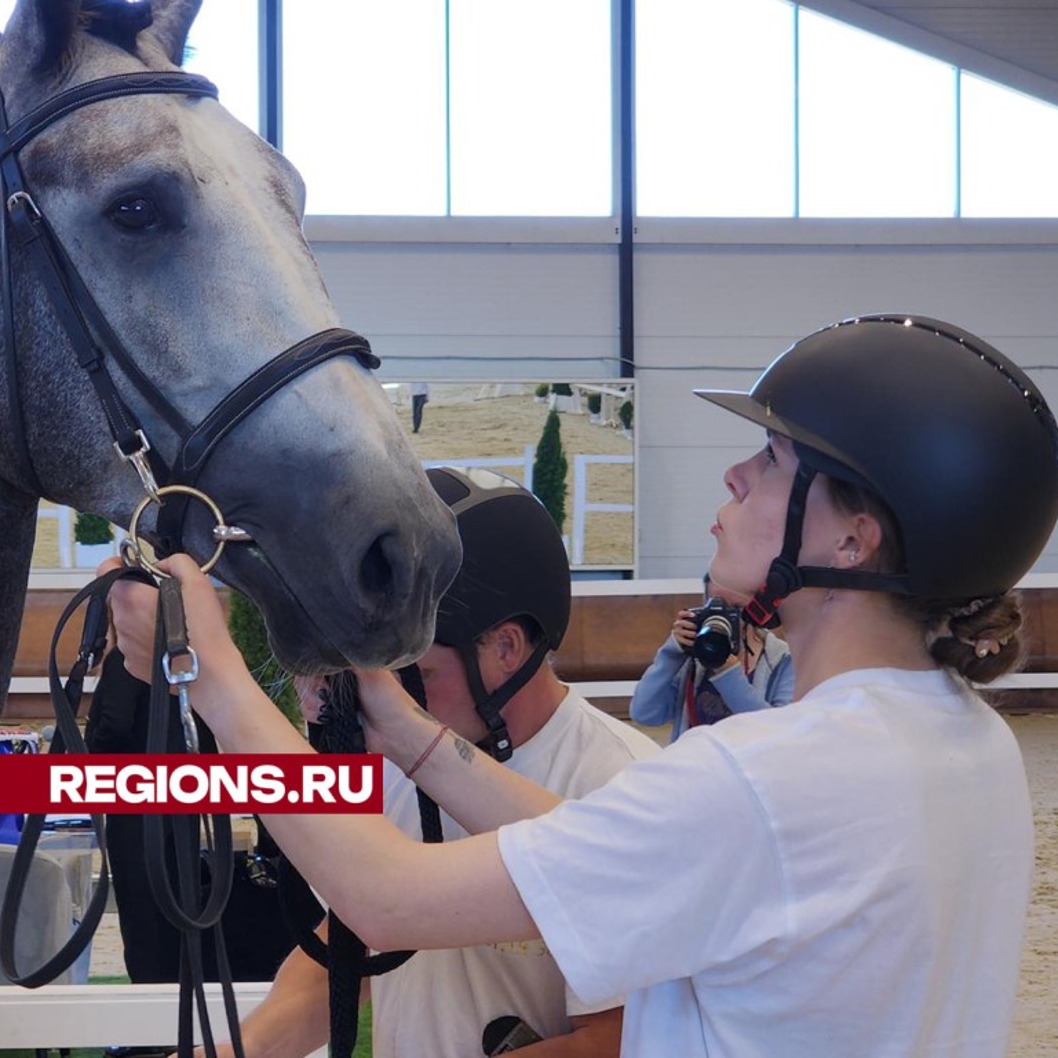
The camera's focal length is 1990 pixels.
For a two-finger grasp, how wide is the metal bit ring?
Answer:
~0.08 metres
From the camera, how far is the metal bit ring?
Answer:
~1.59 metres
Estimate the camera's range to the helmet chin strap at (806,575).
Answer:
~1.65 metres
